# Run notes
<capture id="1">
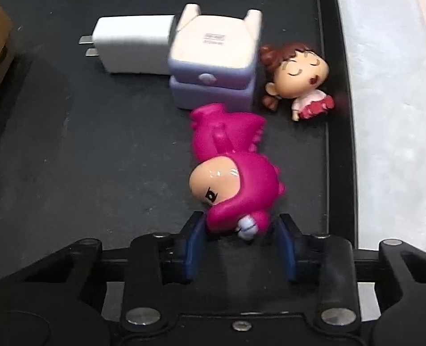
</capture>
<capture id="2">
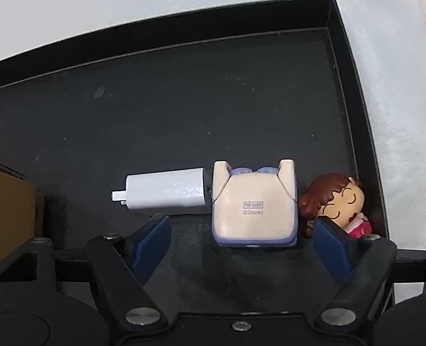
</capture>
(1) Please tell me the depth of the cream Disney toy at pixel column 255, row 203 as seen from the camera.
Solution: 6.5 in.
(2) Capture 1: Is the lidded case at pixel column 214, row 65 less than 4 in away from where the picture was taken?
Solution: No.
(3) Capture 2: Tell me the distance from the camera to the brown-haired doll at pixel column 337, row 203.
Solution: 6.7 in.
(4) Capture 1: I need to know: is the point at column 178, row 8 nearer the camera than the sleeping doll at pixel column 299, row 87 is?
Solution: No.
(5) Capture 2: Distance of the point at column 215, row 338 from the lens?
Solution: 2.2 in.
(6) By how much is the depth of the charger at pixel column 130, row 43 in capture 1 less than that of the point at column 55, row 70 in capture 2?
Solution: 3.9 in.
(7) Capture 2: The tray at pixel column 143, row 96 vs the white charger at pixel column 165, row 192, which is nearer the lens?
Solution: The white charger.
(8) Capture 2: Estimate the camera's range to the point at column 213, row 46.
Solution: 9.5 in.
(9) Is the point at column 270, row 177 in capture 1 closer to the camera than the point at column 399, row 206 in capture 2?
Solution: Yes.
